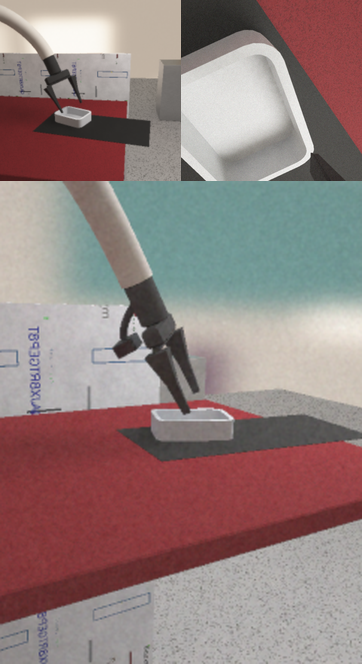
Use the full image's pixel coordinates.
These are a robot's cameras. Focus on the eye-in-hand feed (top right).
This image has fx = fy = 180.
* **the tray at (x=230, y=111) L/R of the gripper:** left
